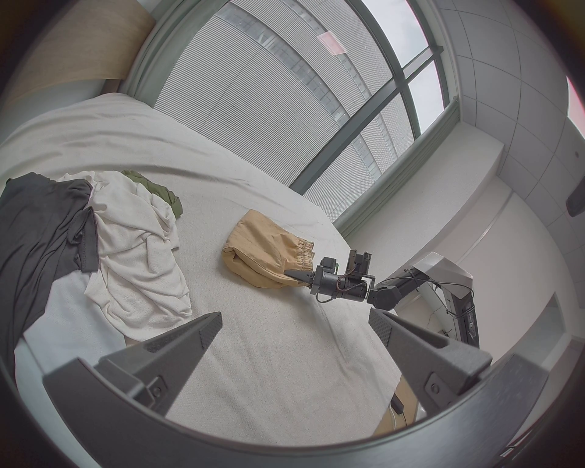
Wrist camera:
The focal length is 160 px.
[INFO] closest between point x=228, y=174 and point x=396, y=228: point x=228, y=174
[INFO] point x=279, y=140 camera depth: 117.3 cm
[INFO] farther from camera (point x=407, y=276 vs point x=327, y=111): point x=327, y=111
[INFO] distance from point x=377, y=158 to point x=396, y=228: 89.8 cm
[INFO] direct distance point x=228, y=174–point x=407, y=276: 74.1 cm
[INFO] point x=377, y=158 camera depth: 151.5 cm
